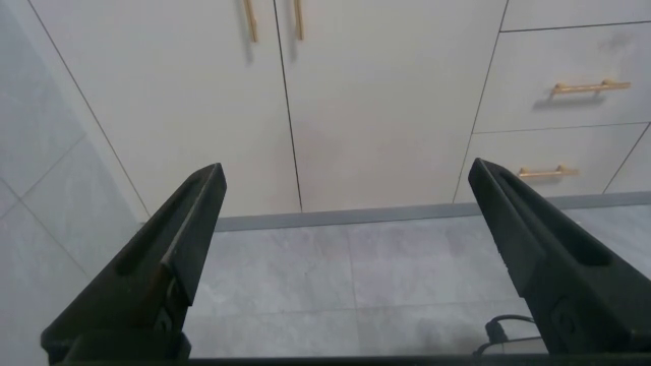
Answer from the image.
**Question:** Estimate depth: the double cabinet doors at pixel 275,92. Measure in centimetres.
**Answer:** Estimated at 66.2 centimetres.

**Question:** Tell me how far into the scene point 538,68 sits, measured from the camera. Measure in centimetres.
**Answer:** That's 66.9 centimetres.

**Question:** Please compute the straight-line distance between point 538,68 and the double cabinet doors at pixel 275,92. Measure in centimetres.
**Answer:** That's roughly 54.2 centimetres.

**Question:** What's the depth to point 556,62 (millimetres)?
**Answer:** 662 millimetres from the camera.

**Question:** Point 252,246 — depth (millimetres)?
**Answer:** I'd estimate 955 millimetres.

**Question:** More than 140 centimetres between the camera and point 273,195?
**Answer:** No

